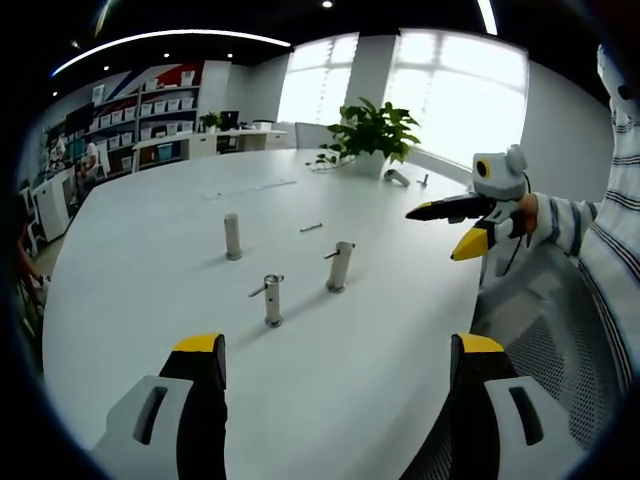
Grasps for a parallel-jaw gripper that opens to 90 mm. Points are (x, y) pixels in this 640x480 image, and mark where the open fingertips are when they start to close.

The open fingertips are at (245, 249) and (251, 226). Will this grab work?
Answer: No

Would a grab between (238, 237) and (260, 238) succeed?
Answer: No

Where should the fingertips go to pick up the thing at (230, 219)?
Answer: [[214, 239], [250, 232]]

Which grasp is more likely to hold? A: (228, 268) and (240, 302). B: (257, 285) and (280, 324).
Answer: B

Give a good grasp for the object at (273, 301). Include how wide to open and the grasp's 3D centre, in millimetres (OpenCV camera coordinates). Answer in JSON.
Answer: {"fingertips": [[261, 284], [280, 324]], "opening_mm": 55, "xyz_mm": [-62, 56, 193]}

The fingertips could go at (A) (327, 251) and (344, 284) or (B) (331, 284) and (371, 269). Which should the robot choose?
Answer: A

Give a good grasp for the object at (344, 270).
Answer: [[316, 275], [356, 260]]

